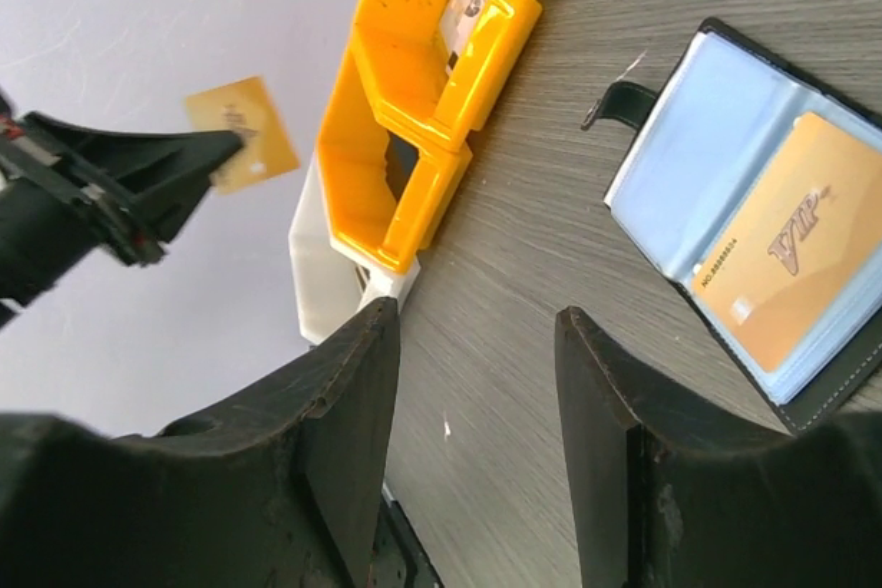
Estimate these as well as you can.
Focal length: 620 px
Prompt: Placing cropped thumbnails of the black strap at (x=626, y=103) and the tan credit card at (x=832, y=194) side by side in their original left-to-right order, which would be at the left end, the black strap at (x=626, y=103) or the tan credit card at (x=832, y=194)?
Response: the black strap

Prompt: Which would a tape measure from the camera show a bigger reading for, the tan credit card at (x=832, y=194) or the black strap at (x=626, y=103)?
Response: the black strap

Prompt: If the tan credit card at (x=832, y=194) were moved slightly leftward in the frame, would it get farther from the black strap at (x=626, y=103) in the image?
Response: no

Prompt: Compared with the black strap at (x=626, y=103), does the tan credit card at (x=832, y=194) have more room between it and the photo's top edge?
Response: yes

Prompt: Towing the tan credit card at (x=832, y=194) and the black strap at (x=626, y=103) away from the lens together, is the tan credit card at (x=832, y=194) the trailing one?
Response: yes

